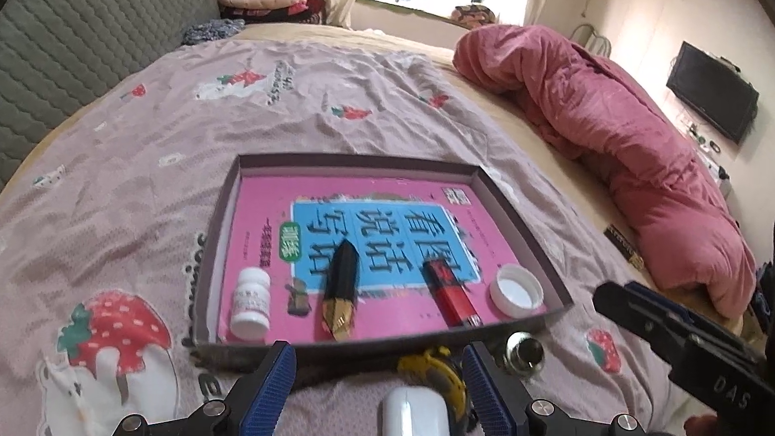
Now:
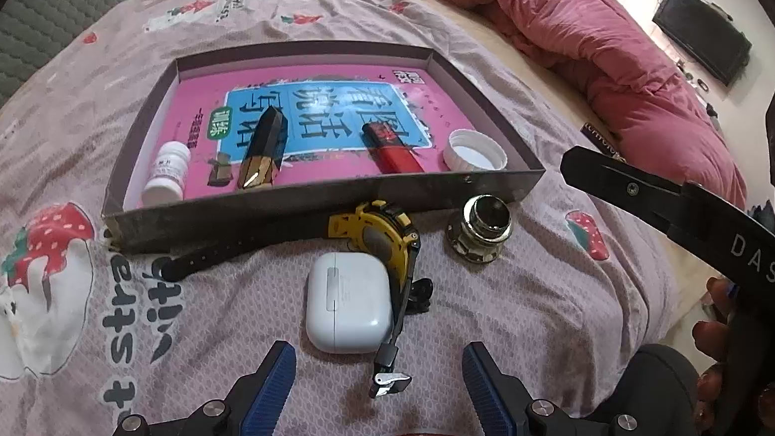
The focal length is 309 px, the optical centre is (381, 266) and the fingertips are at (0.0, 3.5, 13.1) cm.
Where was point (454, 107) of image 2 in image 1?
[498, 234]
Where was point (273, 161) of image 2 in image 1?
[353, 303]
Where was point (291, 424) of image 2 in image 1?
out of view
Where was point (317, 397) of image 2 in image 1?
out of view
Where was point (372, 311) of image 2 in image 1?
out of view
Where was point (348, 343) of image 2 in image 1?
out of view
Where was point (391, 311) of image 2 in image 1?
out of view
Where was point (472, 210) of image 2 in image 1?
[514, 350]
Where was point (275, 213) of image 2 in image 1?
[356, 354]
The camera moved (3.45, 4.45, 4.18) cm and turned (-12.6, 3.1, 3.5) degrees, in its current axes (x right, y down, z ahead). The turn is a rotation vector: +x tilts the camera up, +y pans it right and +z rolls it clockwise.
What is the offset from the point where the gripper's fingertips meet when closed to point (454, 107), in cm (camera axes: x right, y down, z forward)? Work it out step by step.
Match in image 1: (498, 234)
Lens distortion: too large to triangulate
Depth ≈ 28.0 cm
Right of the camera ≈ 7.5 cm
Down from the camera ≈ -16.2 cm
From the fingertips = (right, down, depth) - fingertips = (7.5, -16.2, 28.0) - (0.0, 3.5, 13.1) = (7.5, -19.7, 14.9) cm
If I closed now, would that point be between the fingertips? no
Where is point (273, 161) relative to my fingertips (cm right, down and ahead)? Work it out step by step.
Match in image 1: (353, 303)
Lens distortion: too large to triangulate
Depth ≈ 16.9 cm
Right of the camera ≈ -6.5 cm
Down from the camera ≈ -6.3 cm
From the fingertips = (right, down, depth) - fingertips = (-6.5, -6.3, 16.9) - (0.0, 3.5, 13.1) = (-6.5, -9.8, 3.8) cm
If I closed now, would that point be between the fingertips? no
